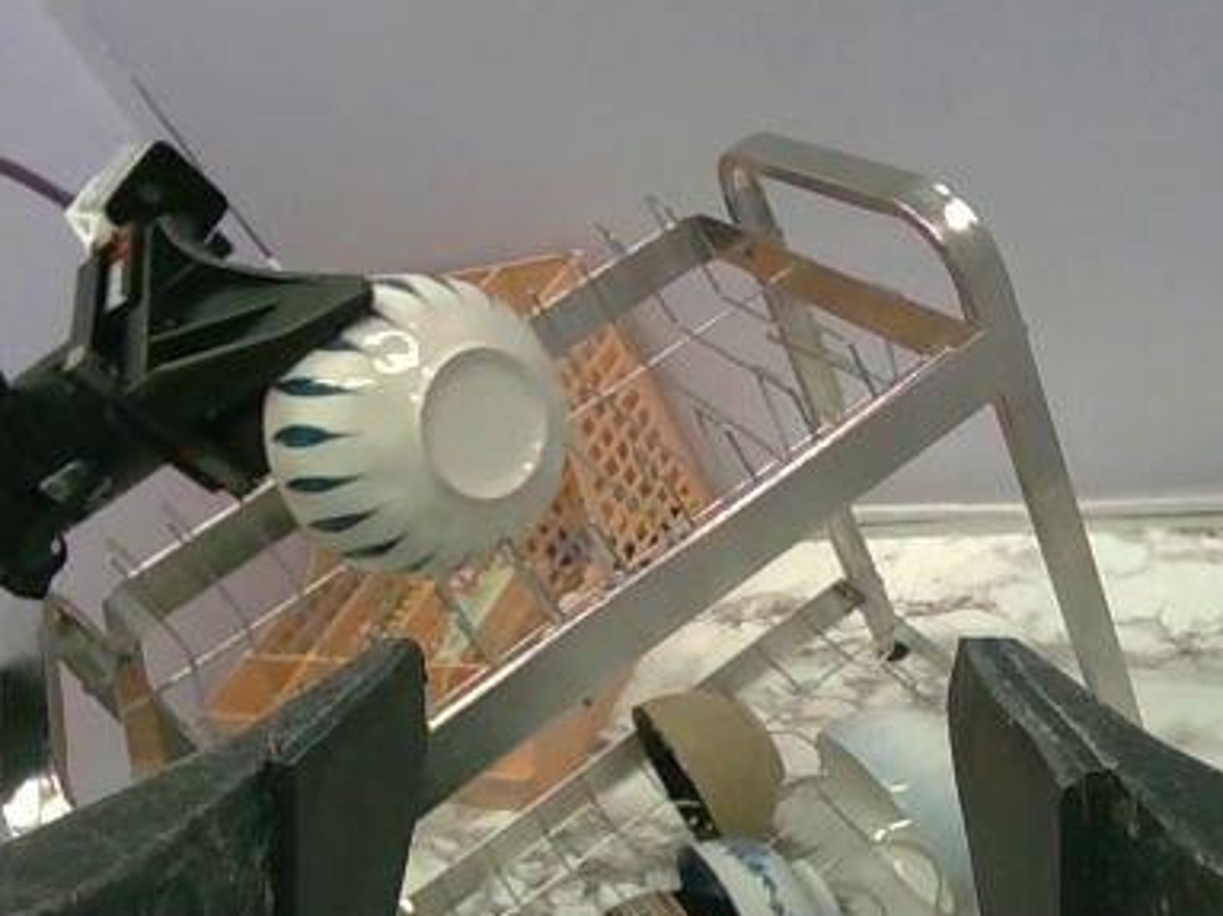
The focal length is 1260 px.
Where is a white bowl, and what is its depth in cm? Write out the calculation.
Location: (416, 426)
Opposite edges: (318, 542), (528, 327)
Apparent size = √((528 - 318)² + (542 - 327)²) = 301 px
Physical size ≈ 10.5 cm
Depth = focal length · physical size / apparent size = 1260 · 10.5 / 301 = 44.0 cm
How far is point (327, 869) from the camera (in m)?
0.11
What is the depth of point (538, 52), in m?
0.86
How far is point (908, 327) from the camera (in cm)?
52.2
